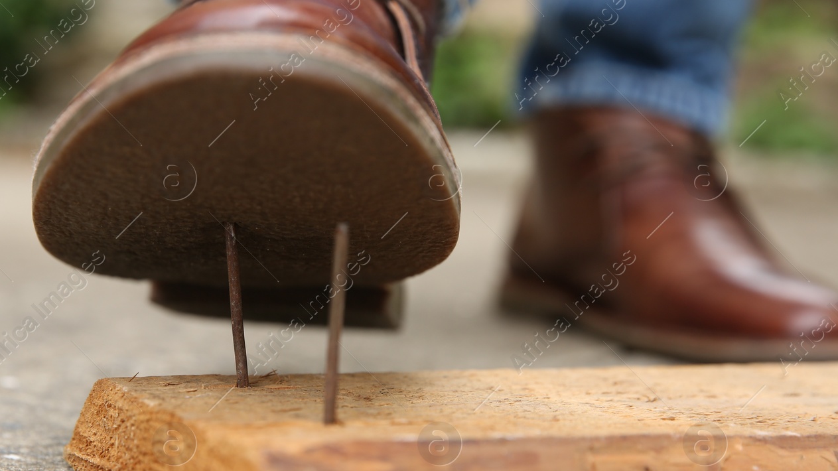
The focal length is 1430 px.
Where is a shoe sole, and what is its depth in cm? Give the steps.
Position in the image: (247, 166)
Edges: (36, 164), (454, 170)
Apparent size = √((454 - 36)² + (170 - 164)²) = 418 px
True size ≈ 10.6 cm
Distance = focal length · true size / apparent size = 1430 · 10.6 / 418 = 36.3 cm
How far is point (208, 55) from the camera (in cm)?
34.6
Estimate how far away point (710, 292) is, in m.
0.545
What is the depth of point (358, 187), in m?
0.363
